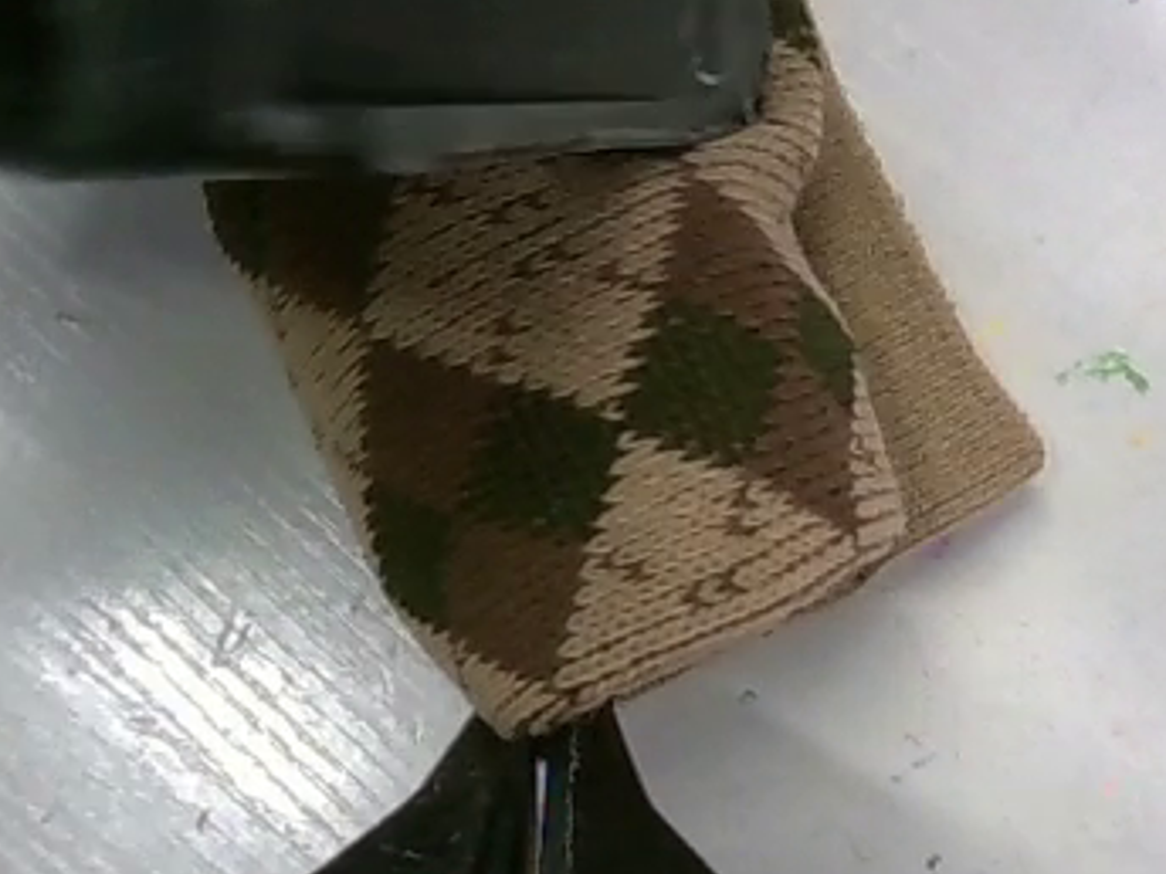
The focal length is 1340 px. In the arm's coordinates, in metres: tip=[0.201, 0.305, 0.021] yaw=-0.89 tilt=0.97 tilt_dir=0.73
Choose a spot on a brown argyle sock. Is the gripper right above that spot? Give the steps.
Brown argyle sock: pixel (642, 404)
Going straight down, the gripper lands at: (562, 714)
Offset right in the image ≈ 0.012 m
Offset up in the image ≈ 0.029 m
Image right, in the arm's axes = (cos(yaw), sin(yaw)) = (cos(-0.89), sin(-0.89)) = (0.629, -0.777)
Image up, in the arm's axes = (-sin(yaw), cos(yaw)) = (0.777, 0.629)
Move = offset right * image right + offset up * image up = 0.012 * (0.629, -0.777) + 0.029 * (0.777, 0.629) = (0.030, 0.009) m
New position = tip + move = (0.201, 0.305) + (0.030, 0.009) = (0.231, 0.314) m
Length of the move = sqrt(0.030^2 + 0.009^2) = 0.031 m
Lined up (within 0.02 m)? 0.031 >= 0.02, so no
